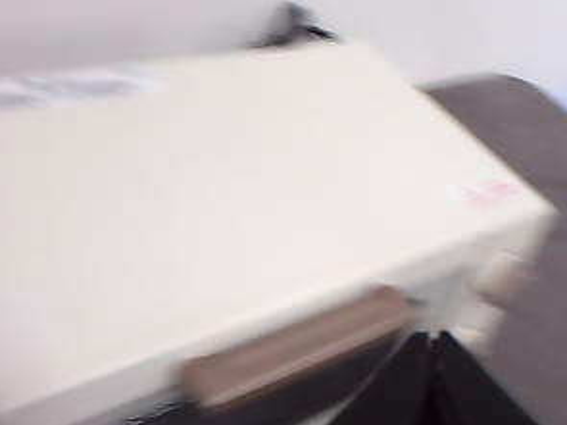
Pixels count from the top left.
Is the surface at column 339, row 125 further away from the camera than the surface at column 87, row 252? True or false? true
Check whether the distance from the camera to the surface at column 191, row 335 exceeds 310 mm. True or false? true
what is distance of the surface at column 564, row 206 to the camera ~933 mm
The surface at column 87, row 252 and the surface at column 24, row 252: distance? ~27 mm
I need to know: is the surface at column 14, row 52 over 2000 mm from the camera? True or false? false
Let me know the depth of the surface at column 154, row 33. ~785 mm
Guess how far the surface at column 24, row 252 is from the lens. ~419 mm
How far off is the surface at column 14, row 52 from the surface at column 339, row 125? ~298 mm
